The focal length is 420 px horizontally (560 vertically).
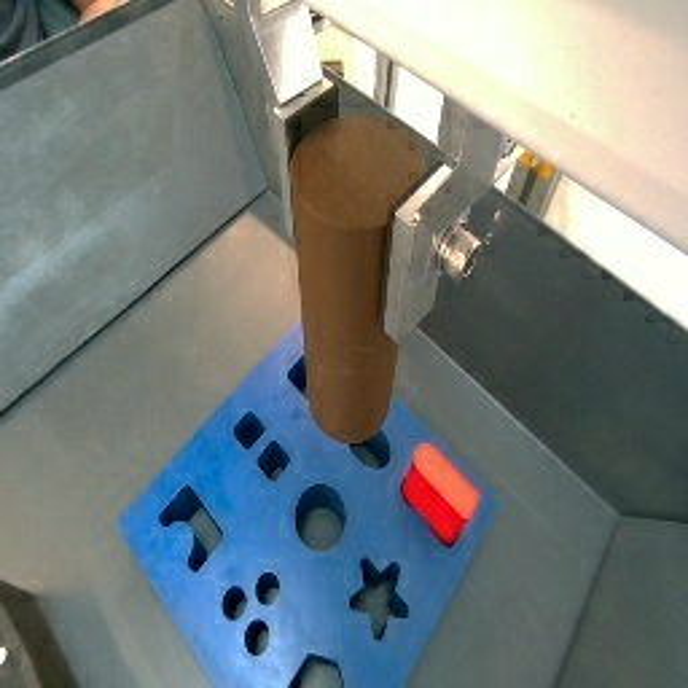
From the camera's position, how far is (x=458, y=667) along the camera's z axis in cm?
34.9

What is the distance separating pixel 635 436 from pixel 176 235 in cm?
51.2

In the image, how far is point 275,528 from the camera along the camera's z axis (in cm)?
34.6

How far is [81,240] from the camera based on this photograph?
468mm

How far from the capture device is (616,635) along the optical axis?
33.6 centimetres

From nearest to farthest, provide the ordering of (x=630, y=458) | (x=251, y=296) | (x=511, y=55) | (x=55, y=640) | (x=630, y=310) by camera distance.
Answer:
(x=511, y=55) < (x=630, y=310) < (x=55, y=640) < (x=630, y=458) < (x=251, y=296)

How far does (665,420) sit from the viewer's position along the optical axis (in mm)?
333

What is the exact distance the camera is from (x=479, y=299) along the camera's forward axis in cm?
41.2

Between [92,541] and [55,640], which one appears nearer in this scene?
[55,640]

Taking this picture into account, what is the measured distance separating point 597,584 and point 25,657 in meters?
0.463

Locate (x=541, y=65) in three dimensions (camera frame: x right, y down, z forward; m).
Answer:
(0.033, -0.033, 0.066)

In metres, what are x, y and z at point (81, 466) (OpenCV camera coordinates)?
(-0.254, 0.092, 0.415)

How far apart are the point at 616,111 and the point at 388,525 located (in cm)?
31.9

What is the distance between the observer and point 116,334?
480 millimetres

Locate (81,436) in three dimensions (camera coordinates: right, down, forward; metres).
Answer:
(-0.262, 0.072, 0.428)

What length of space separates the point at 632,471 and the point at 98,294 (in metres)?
0.565

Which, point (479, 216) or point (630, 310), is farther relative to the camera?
point (479, 216)

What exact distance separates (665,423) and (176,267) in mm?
516

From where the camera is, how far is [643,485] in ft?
1.225

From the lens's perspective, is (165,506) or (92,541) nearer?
(165,506)

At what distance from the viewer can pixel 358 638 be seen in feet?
1.026

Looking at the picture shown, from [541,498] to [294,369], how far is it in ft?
0.862

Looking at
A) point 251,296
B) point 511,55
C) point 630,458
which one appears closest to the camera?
point 511,55
